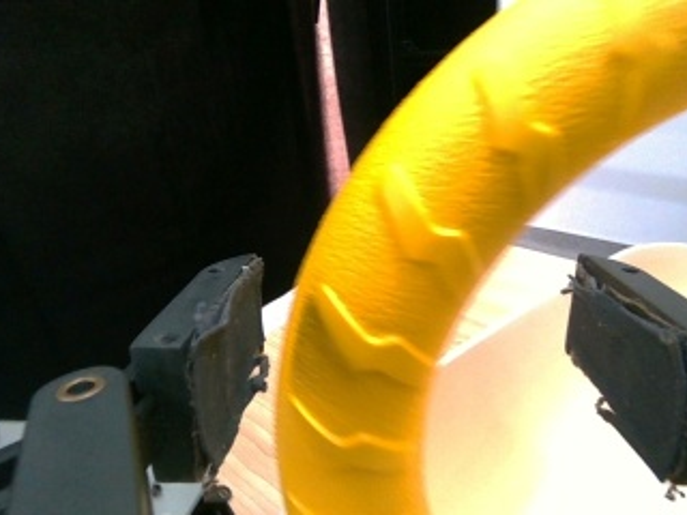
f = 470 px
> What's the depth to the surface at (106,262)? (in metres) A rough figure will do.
Somewhere near 1.06 metres.
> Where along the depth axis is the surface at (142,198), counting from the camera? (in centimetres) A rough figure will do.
I'd estimate 108 centimetres.
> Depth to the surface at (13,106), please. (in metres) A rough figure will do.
Around 0.89 metres.
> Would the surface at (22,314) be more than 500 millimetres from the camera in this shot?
Yep.
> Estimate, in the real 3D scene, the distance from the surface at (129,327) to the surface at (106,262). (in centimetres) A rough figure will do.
Best guess: 17 centimetres.
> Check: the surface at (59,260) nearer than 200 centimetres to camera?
Yep.
